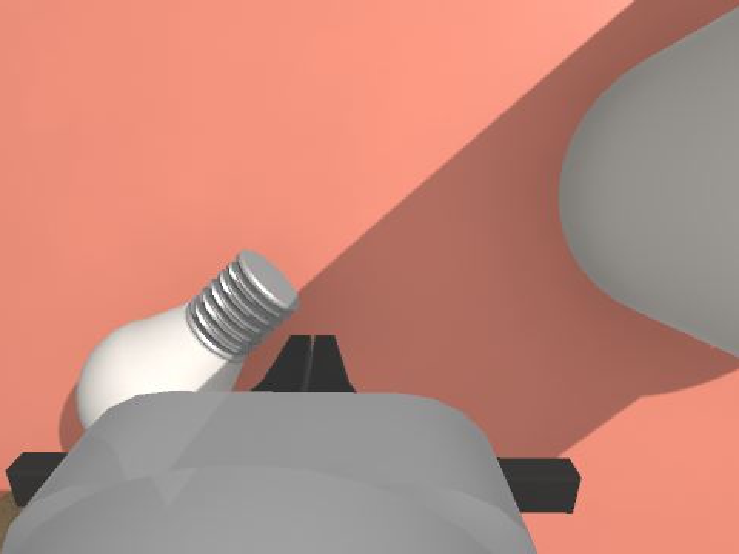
1. Depth of the surface at (19, 173) from the viewer? Report lengths in mm.
162
2. Estimate how far from the lens the surface at (593, 90) is. Report lengths in mm.
148
3. How far away does the bulb at (190, 339) sit from the point where this was shot? Report lengths in mm.
130
4. Is the surface at (672, 28) or the surface at (701, 86) the nearer one?
surface at (701, 86)
